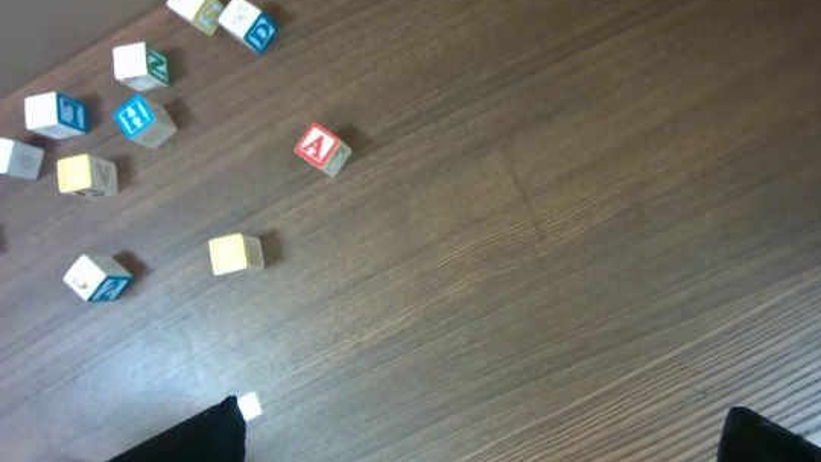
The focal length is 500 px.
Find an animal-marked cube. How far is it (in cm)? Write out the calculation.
Position in the image: (323, 149)
Edge pixels: (304, 137), (343, 163)
Apparent size = sqrt((343 - 304)^2 + (163 - 137)^2) = 47 px
Physical size ≈ 3.8 cm
Distance from the camera = focal length * physical size / apparent size = 500 * 3.8 / 47 = 40.4 cm
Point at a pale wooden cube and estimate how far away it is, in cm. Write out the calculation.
Position in the image: (85, 172)
Edge pixels: (88, 155), (88, 196)
Apparent size = 196 - 155 = 41 px
Physical size ≈ 3.7 cm
Distance from the camera = focal length * physical size / apparent size = 500 * 3.7 / 41 = 45.1 cm
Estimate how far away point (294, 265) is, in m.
0.437
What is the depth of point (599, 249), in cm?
41.7
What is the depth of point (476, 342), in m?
0.417
